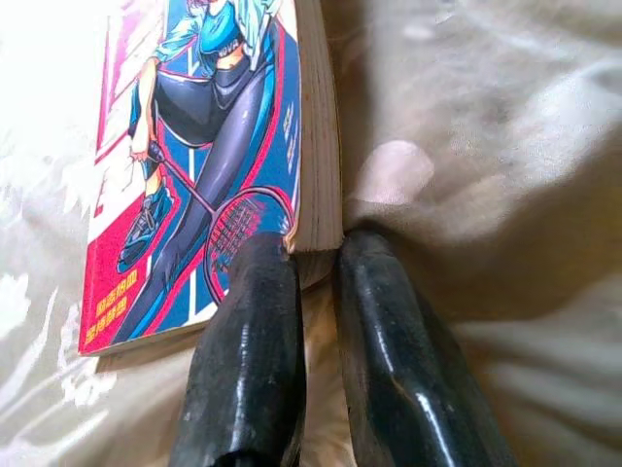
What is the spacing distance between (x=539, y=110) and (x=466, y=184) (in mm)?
23

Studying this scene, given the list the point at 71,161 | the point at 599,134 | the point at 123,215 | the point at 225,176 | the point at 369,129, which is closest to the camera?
the point at 599,134

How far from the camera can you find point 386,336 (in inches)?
2.46

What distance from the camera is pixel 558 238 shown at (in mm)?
78

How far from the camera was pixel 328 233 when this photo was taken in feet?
0.298

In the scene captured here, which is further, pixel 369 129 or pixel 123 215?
pixel 123 215

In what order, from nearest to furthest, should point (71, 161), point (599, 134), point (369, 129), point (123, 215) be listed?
point (599, 134) < point (369, 129) < point (123, 215) < point (71, 161)

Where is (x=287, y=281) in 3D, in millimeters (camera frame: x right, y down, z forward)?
(-4, 9, 71)

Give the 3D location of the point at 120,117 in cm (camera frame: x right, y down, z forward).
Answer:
(-9.5, -5.9, 19.3)

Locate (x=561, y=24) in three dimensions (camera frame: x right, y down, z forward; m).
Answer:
(0.060, -0.049, 0.089)

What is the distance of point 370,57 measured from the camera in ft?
0.357

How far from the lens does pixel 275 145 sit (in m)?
0.110

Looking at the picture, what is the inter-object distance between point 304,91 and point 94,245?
132 millimetres

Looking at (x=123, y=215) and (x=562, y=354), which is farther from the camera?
(x=123, y=215)

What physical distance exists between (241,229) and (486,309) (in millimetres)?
68

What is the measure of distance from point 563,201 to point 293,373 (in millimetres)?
63

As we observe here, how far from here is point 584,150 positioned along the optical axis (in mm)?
75

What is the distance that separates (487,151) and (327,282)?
50mm

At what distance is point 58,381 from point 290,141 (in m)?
0.145

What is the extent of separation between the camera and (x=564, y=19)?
0.089m

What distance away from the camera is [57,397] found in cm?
15.8

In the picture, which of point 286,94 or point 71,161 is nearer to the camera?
point 286,94

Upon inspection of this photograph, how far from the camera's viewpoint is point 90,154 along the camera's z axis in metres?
0.205
